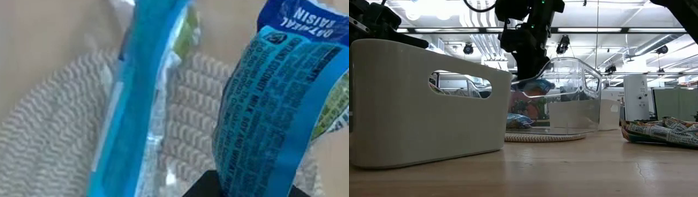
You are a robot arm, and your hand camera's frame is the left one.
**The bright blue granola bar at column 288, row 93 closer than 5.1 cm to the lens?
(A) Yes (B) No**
(B)

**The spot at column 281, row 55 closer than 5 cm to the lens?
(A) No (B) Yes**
(A)

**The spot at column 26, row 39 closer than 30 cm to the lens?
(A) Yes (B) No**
(A)

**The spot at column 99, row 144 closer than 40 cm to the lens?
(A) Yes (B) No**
(A)

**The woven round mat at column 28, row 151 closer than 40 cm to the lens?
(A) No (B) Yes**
(B)

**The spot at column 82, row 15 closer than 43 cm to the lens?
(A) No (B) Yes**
(B)

